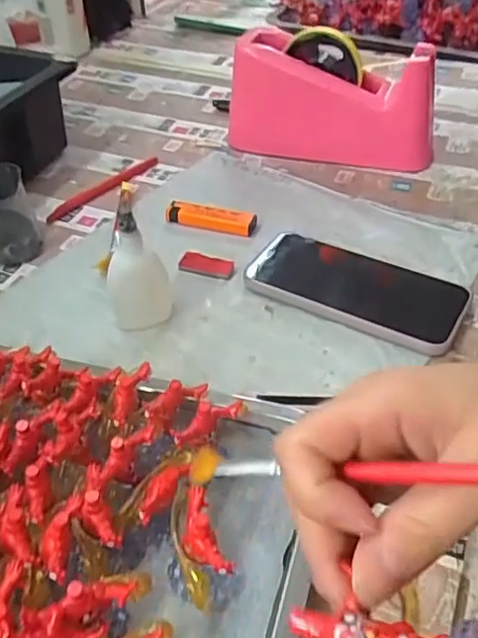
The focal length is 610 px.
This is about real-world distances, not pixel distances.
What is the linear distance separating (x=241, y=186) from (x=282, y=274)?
175 millimetres

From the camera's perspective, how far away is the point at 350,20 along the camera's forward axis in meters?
0.89

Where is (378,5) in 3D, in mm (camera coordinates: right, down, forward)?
(197, -445, 890)

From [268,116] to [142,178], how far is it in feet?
0.48

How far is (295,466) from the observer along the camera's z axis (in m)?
0.19

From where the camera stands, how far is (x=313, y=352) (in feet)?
1.45

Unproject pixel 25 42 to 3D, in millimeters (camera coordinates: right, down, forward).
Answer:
(-315, -407, 900)

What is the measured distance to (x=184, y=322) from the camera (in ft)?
1.54

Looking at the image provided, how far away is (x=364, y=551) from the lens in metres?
0.18

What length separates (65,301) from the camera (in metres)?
0.49

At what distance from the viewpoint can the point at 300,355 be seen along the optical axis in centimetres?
44.0

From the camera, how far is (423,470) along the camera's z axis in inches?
7.26

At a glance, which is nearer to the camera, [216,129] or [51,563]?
[51,563]

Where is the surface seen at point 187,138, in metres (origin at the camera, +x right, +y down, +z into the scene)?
(-0.059, -0.205, 0.704)

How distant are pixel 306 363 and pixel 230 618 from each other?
18.5 cm

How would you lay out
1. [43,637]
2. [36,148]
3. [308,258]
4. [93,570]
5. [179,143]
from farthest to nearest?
[179,143]
[36,148]
[308,258]
[93,570]
[43,637]

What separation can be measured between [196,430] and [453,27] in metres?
0.77

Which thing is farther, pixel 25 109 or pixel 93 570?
pixel 25 109

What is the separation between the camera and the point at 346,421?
0.19 metres

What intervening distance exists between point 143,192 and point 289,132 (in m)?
0.16

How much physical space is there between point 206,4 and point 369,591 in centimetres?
114.9

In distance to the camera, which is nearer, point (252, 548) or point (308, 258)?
point (252, 548)

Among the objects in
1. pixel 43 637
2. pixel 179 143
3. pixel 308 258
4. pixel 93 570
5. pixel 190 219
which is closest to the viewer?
pixel 43 637
